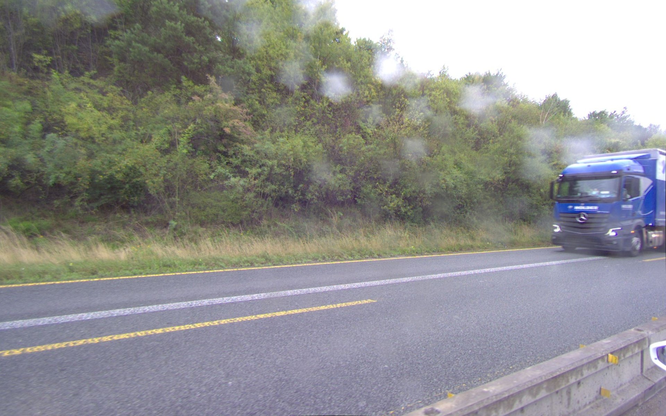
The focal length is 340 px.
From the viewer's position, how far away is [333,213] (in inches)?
579

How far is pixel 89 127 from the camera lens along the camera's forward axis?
31.3ft

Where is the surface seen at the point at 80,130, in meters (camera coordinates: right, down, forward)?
(-7.01, -2.11, 9.38)

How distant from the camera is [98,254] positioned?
7.91 meters

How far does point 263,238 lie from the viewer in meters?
11.7

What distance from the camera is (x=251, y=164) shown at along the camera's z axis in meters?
14.1

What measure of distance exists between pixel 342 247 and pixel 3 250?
8315mm

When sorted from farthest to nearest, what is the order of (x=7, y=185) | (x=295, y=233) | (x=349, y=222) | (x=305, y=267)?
(x=349, y=222), (x=295, y=233), (x=7, y=185), (x=305, y=267)

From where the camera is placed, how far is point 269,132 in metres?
14.7

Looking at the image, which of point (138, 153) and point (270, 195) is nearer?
point (138, 153)

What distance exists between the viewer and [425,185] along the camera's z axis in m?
15.6

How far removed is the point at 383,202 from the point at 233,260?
28.1 ft

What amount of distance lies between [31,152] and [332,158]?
1126 cm

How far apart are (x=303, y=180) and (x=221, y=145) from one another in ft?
11.4

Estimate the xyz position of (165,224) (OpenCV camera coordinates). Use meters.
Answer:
(-5.59, 0.43, 11.24)

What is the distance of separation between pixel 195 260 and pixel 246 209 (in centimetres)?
381

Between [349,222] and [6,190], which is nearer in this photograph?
[6,190]

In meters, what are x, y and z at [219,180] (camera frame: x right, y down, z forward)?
(-4.05, -0.99, 11.90)

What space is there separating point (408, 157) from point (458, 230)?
430 centimetres

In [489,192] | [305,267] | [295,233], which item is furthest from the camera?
[489,192]

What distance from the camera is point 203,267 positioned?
8.26m

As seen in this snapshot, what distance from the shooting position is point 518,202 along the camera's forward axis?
69.5ft

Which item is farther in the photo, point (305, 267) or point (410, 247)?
point (410, 247)
